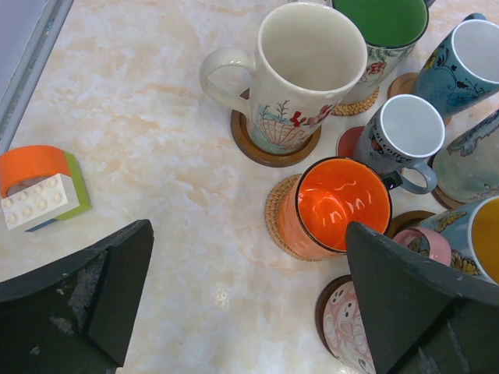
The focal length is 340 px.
[request] From the coaster at x=354, y=111, in which camera directions and by how much does the toy block at x=35, y=206 lie? Left/right, up/down, forward/back please.
1. 33.4 cm right, 11.4 cm up, 11.5 cm back
2. 33.4 cm right, 11.4 cm down, 11.5 cm back
3. 33.4 cm left, 11.4 cm down, 11.5 cm back
4. 33.4 cm left, 11.4 cm up, 11.5 cm back
[reply] 3
[request] For moving the orange mug at x=338, y=195 to the cream mug at x=306, y=64, state the direction in the image: up or down.
1. down
2. up
[reply] 2
[request] To reach the cream mug at x=306, y=64, does the toy block at x=35, y=206 need to go left or right, judging by the image?
1. left
2. right
[reply] 2
[request] is a 8.4 cm opening between the fingers wide enough for the toy block at x=35, y=206?
1. Yes
2. No
[reply] 1
[request] To bring the orange mug at x=338, y=195 to the toy block at x=35, y=206, should the robot move it toward the left or the right side of the image?
1. right
2. left
[reply] 2
